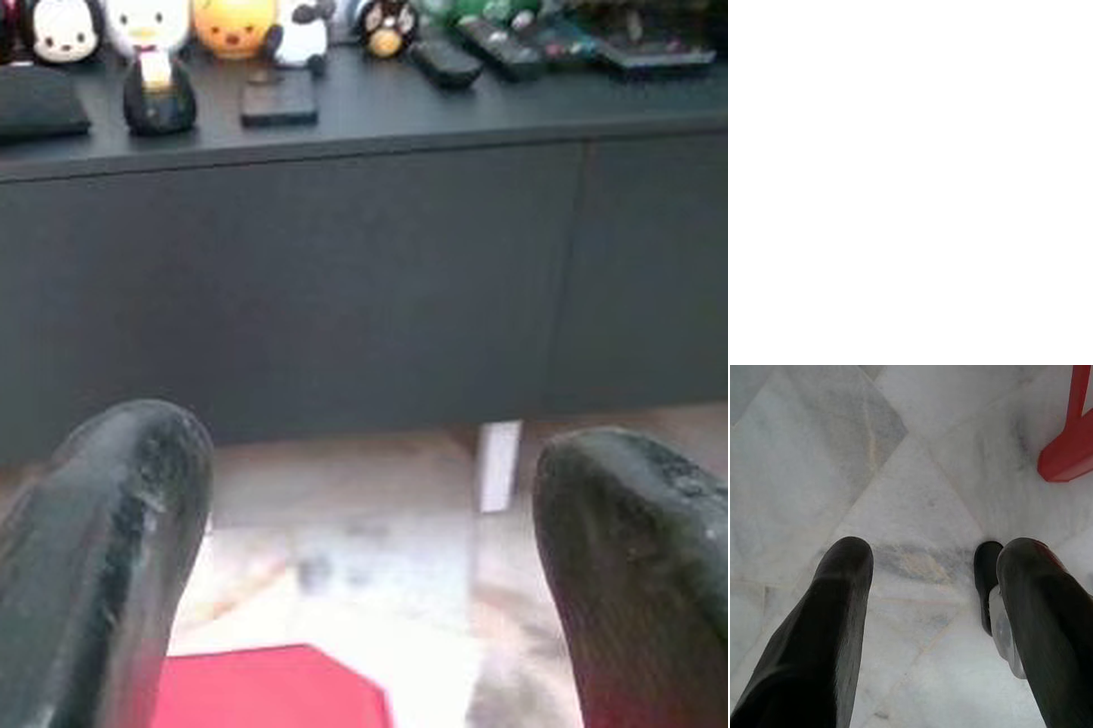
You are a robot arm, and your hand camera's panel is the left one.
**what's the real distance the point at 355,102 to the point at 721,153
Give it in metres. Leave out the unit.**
0.356

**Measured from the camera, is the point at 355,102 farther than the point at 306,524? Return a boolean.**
false

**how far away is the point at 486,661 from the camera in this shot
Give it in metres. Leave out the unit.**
1.030

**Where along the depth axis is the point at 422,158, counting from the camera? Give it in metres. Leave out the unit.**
0.866

